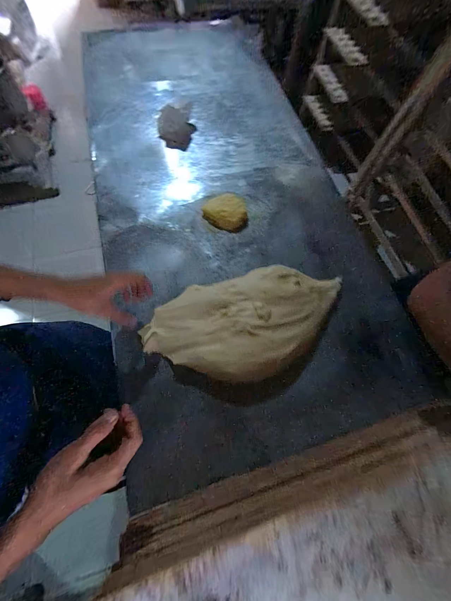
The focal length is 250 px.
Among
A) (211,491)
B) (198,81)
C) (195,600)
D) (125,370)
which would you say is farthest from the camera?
(198,81)

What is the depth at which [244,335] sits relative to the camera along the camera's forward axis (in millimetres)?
474

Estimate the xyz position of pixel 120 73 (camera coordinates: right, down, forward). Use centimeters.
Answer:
(-36.4, -78.8, 86.6)

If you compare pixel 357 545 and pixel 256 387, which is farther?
pixel 256 387

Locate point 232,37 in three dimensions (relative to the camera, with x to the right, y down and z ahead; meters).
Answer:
(0.028, -1.003, 0.952)

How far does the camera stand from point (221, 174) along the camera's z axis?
68.2 centimetres

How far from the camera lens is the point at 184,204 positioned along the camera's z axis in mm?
629

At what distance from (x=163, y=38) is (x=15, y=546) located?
1.346 meters

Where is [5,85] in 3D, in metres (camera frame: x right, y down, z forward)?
(-1.465, -1.432, 1.656)

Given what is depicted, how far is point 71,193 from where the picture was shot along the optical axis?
1.767 meters

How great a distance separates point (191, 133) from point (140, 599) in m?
0.935

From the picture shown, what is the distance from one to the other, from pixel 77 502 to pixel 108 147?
80.1 cm

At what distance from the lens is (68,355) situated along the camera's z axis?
1.410 feet

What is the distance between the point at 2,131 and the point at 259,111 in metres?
1.742

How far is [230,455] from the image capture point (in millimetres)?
409

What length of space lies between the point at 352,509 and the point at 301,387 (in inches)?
7.58

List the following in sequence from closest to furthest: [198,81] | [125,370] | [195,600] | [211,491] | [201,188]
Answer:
1. [195,600]
2. [211,491]
3. [125,370]
4. [201,188]
5. [198,81]

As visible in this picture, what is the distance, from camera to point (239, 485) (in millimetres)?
369

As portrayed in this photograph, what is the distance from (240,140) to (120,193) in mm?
394

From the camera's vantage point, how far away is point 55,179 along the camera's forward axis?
1754mm

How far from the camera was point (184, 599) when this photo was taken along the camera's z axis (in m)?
0.243

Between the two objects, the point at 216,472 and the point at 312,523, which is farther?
the point at 216,472

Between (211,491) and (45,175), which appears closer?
(211,491)
